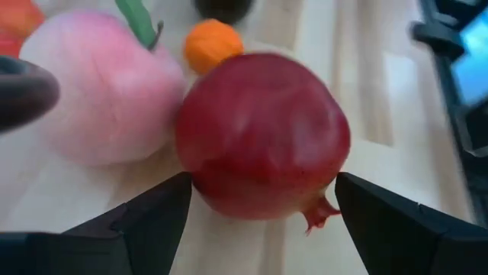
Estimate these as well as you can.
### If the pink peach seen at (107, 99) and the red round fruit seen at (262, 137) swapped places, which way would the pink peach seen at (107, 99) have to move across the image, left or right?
Right.

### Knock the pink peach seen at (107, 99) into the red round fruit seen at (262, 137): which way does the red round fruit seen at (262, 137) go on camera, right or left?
Right.

